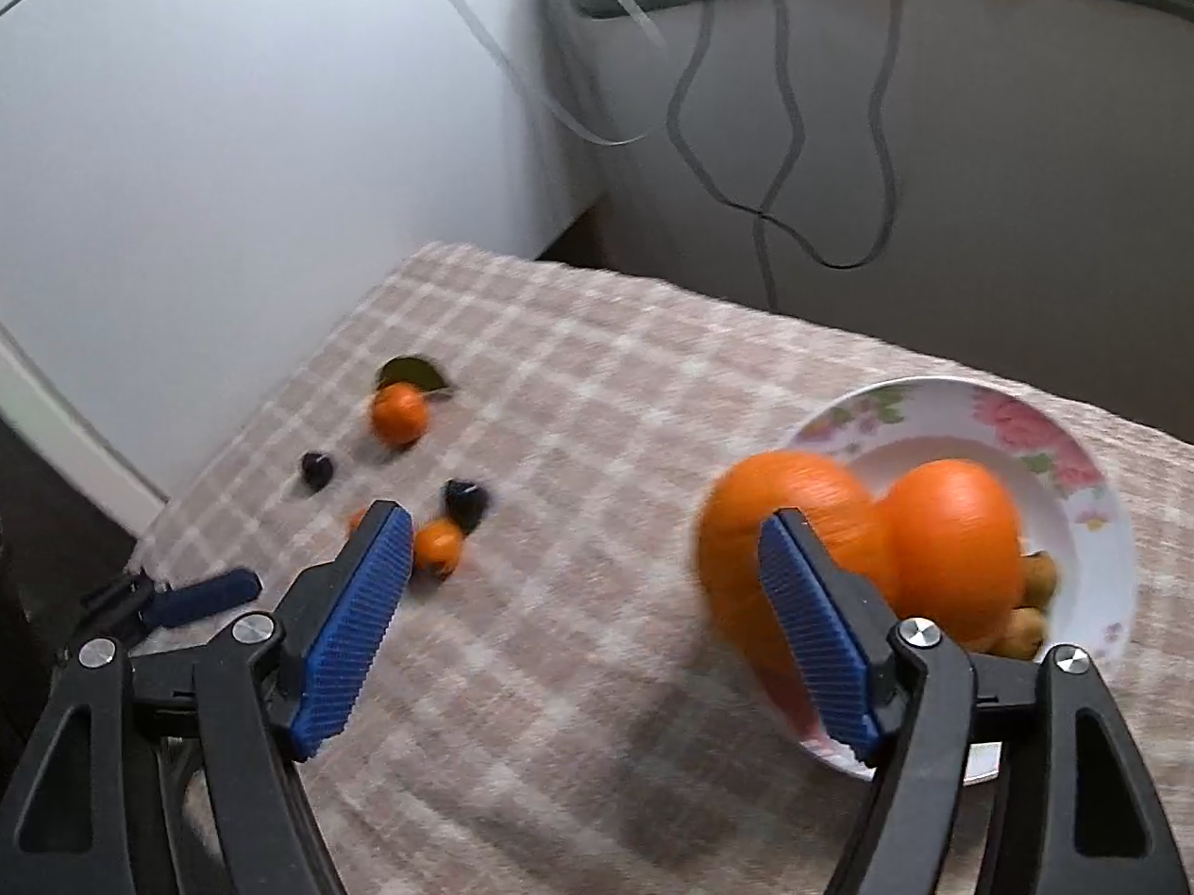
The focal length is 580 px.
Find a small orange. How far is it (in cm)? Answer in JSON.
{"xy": [400, 411], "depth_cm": 33.7}
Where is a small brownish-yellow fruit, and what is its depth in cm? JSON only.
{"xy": [1025, 633], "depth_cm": 14.6}
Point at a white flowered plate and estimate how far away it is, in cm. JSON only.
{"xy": [883, 428], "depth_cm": 23.4}
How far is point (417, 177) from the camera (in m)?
0.526
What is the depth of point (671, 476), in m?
0.281
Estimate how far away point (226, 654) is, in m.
0.065
